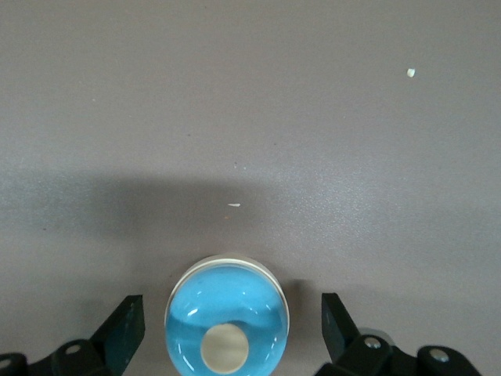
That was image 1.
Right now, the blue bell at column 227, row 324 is 3.3 centimeters from the gripper tips.
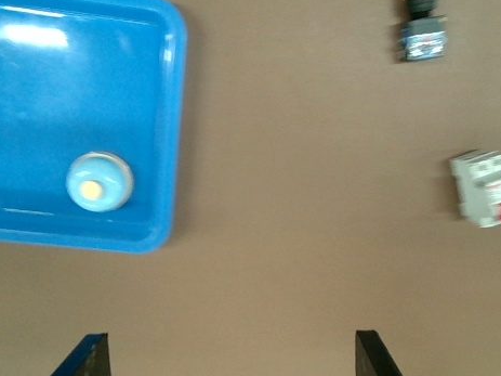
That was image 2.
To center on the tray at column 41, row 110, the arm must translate left.
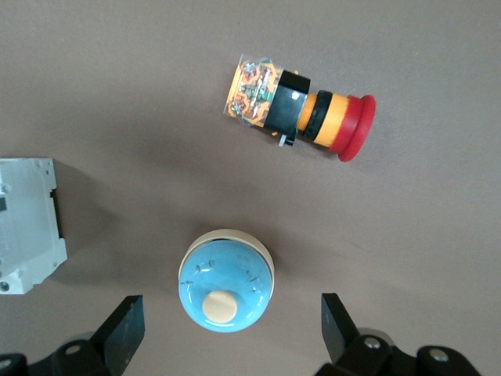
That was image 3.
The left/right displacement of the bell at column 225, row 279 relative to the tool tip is 0.4 centimeters to the left.
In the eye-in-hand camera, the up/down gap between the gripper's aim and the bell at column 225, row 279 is 0.6 centimeters up.
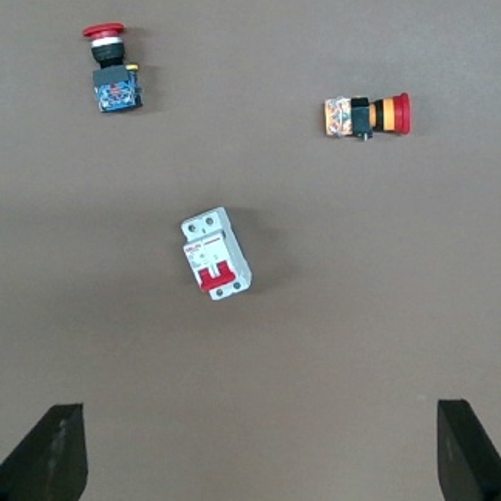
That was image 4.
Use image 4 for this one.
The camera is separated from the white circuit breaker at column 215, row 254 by 51.9 centimeters.
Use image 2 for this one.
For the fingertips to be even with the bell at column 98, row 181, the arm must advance 26.2 centimeters.
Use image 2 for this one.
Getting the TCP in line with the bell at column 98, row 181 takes 14.9 centimeters to the left and 3.5 centimeters up.
